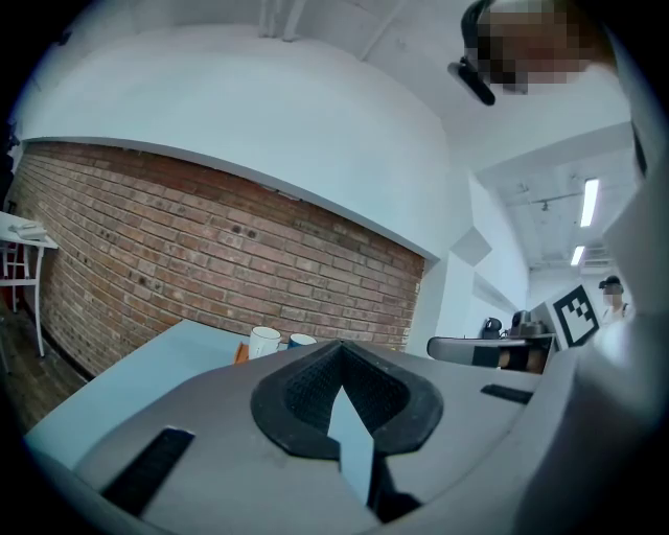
Which of these is closer to the viewer: the surface at x=443, y=246 or the surface at x=314, y=194? Answer in JSON.

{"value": "surface at x=314, y=194"}

Next, the distance between the surface at x=443, y=246 and the surface at x=457, y=266. Give it in centimeters. A rough figure will do. Answer in JSON.

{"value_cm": 17}

Which is the more faraway one, the surface at x=237, y=144 or the surface at x=457, y=266? Answer in JSON.

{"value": "surface at x=457, y=266"}

depth of the surface at x=346, y=269
Give it in centimeters. A rough figure will do. Answer in JSON.

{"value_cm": 80}

Depth comparison between the surface at x=421, y=128 and the surface at x=260, y=153: which is farther? Answer in JSON.

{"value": "surface at x=421, y=128"}

What is the Euclidean distance between the surface at x=260, y=153 and the surface at x=421, y=128? Give it in centimeters. A rough figure will do. Answer in JSON.

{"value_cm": 128}

